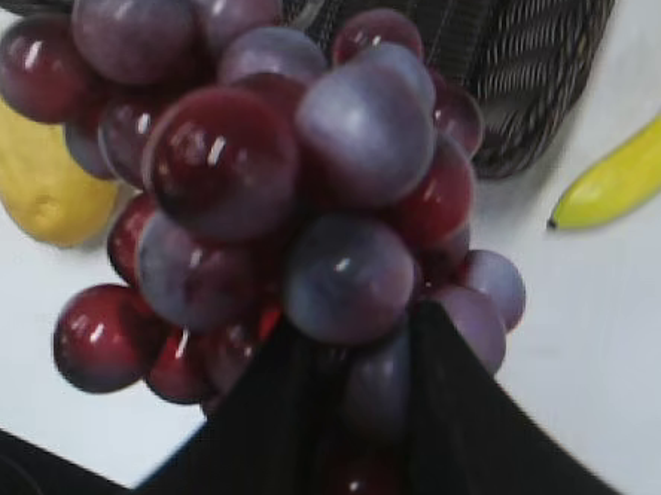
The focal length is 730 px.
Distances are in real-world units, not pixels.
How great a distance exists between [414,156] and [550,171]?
36.3 centimetres

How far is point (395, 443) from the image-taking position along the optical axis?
0.369 ft

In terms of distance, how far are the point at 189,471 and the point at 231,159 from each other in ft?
0.119

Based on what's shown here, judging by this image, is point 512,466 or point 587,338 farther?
point 587,338

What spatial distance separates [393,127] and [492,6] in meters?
0.387

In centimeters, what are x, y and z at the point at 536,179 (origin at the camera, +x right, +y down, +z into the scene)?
(12.6, -4.2, 43.7)

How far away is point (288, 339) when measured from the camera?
10.5 centimetres

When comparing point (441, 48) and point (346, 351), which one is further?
point (441, 48)

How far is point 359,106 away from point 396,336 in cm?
3.5

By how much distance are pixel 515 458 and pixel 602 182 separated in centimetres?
38.4

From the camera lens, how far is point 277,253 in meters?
0.105

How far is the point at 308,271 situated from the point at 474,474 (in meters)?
0.037

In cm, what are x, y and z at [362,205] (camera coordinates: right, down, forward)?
(0.4, -0.6, 10.2)

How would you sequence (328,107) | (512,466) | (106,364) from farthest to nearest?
1. (106,364)
2. (328,107)
3. (512,466)

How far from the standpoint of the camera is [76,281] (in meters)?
0.449

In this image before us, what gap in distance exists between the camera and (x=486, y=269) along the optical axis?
0.137 metres

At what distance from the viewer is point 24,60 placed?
0.118m

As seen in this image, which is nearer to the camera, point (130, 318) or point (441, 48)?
point (130, 318)

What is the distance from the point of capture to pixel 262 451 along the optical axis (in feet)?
0.261

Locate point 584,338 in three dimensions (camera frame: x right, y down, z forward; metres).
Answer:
(0.150, 0.054, 0.428)

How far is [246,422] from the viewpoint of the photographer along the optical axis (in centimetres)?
8.5

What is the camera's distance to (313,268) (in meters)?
0.099

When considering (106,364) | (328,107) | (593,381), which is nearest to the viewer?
(328,107)
